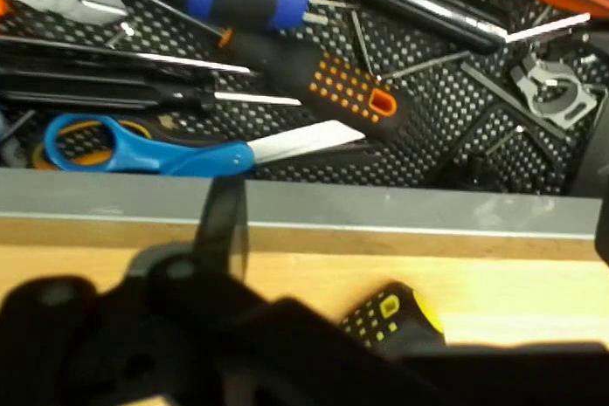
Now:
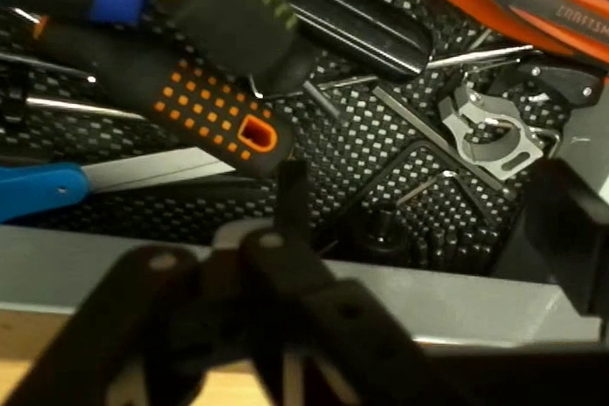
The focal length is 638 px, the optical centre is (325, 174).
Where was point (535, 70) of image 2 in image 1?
[584, 36]
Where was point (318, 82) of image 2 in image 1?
[419, 63]
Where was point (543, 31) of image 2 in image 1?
[592, 1]
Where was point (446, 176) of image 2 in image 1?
[519, 131]
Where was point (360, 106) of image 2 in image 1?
[450, 80]
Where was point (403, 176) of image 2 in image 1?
[485, 135]
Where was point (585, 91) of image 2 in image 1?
out of view
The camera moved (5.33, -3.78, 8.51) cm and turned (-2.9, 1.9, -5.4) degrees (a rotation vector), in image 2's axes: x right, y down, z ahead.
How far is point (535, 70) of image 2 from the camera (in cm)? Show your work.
Match in image 1: (584, 36)
Lens distortion: small
Corrected for the turn = (584, 36) rotated by (2.9, -1.9, 5.4) degrees = (576, 28)
Parallax in y = 28 - 70 = -42 px
Pixels from centre = 28 - 174 = -146 px
Depth = (focal length * move down - pixels from centre * move ahead) / parallax = (638 * (-3.78) - (-146) * 8.51) / (-42) = (-2411.64 - (-1242.46)) / (-42) = -1169.18 / (-42) = 27.8 cm
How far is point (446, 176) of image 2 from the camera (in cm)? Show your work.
Match in image 1: (519, 131)
Lens distortion: small
Corrected for the turn = (519, 131) rotated by (2.9, -1.9, 5.4) degrees = (502, 116)
Parallax in y = 116 - 176 = -60 px
Pixels from centre = 116 - 174 = -58 px
Depth = (focal length * move down - pixels from centre * move ahead) / parallax = (638 * (-3.78) - (-58) * 8.51) / (-60) = (-2411.64 - (-493.58)) / (-60) = -1918.06 / (-60) = 32.0 cm
